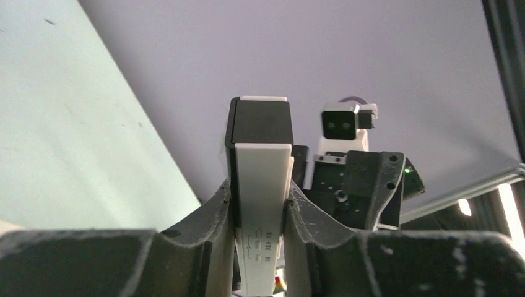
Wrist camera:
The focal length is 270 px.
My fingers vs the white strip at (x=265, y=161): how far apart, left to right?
Right: 2 mm
